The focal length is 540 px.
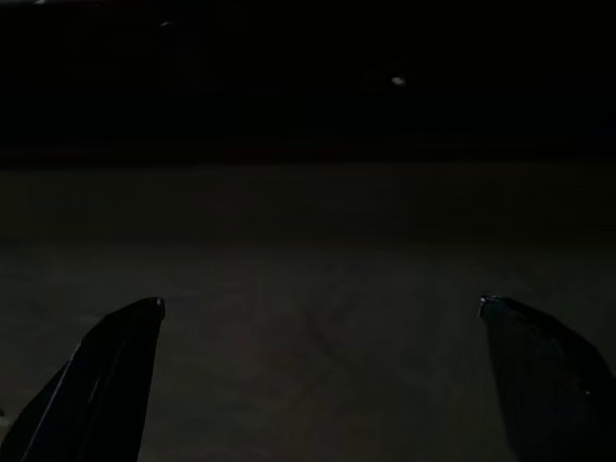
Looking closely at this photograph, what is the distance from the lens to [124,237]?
22.4 centimetres

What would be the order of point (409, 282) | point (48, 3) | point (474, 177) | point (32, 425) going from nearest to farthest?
point (32, 425) → point (48, 3) → point (474, 177) → point (409, 282)

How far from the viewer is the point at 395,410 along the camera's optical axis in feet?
0.95

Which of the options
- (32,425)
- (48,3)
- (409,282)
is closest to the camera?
(32,425)

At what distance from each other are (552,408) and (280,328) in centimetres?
17.7

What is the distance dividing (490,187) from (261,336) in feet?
0.42

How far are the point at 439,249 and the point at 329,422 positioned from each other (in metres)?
0.14

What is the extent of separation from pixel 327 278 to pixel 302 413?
0.348 feet

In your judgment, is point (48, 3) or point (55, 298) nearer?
point (48, 3)

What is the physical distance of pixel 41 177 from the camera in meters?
0.21

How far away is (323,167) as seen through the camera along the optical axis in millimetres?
194

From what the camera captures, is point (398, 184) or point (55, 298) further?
point (55, 298)

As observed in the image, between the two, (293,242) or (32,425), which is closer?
(32,425)

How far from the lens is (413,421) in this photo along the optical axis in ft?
0.96

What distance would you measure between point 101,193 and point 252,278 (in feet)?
0.24

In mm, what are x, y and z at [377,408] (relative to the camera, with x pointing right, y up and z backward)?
(37, -94, -289)

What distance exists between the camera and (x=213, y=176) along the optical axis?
0.20 m

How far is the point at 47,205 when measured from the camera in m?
0.22

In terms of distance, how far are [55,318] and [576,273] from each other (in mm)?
240

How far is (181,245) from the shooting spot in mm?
224

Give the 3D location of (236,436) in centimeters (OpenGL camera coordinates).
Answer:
(-4.3, -12.2, -31.8)

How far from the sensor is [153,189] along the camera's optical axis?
20.6cm

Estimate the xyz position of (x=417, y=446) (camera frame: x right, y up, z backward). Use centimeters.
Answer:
(6.2, -12.2, -30.8)
